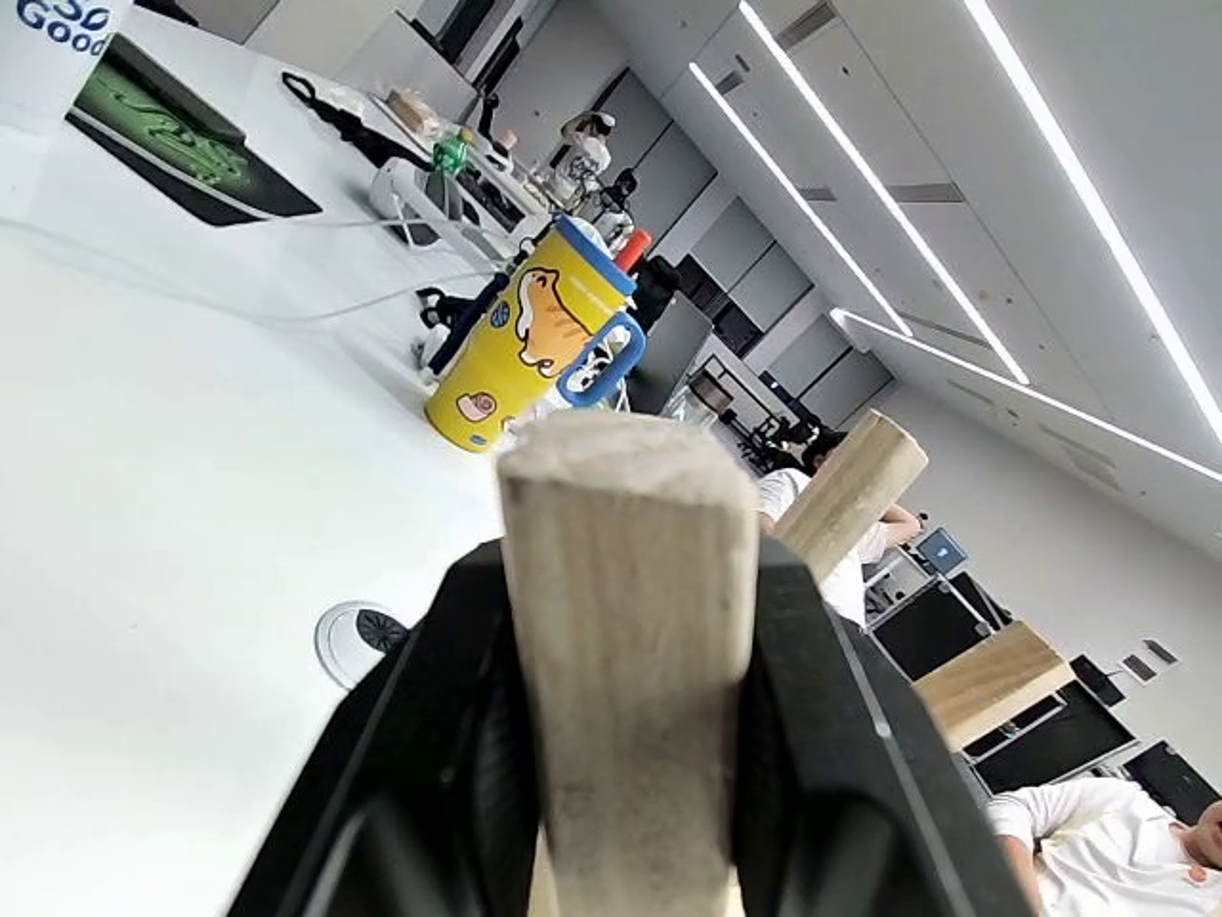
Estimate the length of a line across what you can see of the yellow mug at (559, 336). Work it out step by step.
Physical size ≈ 19.9 cm
Endpoints: (468, 449), (615, 268)
Size in the image = √((615 - 468)² + (449 - 268)²) = 233 px
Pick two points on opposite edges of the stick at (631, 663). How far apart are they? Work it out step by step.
Physical size ≈ 2.4 cm
Endpoints: (524, 663), (747, 663)
Size in the image = 747 - 524 = 223 px
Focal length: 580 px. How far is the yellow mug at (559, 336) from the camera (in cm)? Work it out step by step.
Depth = focal length · physical size / size in the image = 580 · 19.9 / 233 = 49.5 cm
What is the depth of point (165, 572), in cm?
23.4
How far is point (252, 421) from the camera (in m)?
0.339
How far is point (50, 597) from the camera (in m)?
0.196
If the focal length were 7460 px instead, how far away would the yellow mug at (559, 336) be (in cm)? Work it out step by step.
Depth = focal length · physical size / size in the image = 7460 · 19.9 / 233 = 637.1 cm
